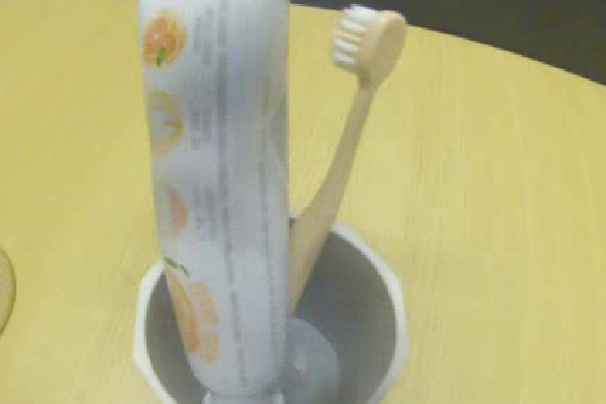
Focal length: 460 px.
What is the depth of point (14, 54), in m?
0.345
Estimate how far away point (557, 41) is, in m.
0.347
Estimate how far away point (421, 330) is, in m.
0.227
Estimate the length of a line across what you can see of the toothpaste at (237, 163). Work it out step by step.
Real size ≈ 3.2 cm
Endpoints: (151, 162), (286, 165)
Size in pixels = √((286 − 151)² + (165 − 162)²) = 135 px
